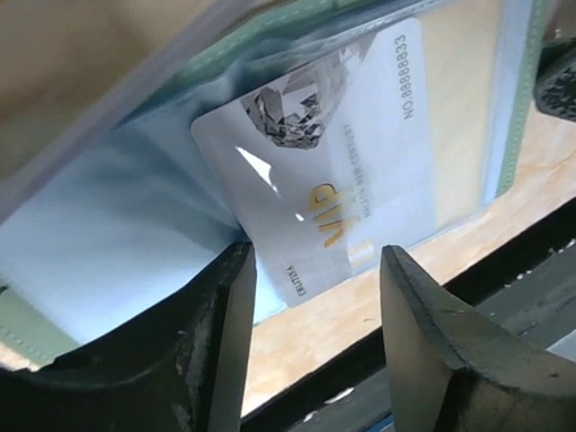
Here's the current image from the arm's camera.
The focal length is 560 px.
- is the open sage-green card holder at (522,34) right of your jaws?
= yes
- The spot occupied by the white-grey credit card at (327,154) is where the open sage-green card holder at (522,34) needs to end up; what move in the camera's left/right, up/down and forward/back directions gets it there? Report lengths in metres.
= 0.051 left, 0.032 down, 0.003 back
